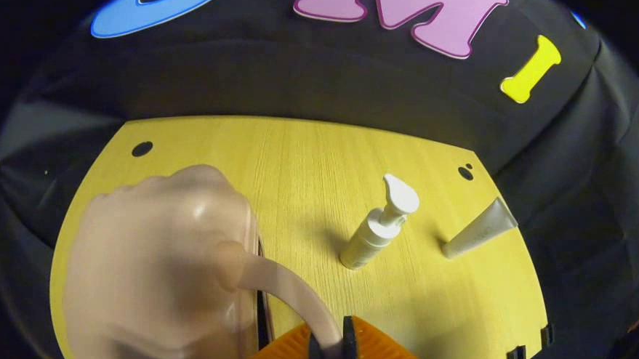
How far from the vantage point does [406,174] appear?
520 millimetres

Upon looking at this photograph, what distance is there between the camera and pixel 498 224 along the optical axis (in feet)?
0.904

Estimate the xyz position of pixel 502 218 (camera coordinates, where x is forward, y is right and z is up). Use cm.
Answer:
(26.9, 27.8, -5.5)

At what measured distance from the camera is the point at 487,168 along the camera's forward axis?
0.729 m

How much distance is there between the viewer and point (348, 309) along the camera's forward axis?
0.291 m

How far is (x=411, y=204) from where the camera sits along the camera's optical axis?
22.8 centimetres

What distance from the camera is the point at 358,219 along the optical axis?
40.7cm

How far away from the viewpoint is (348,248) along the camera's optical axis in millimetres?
320

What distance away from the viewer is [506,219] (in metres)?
0.264
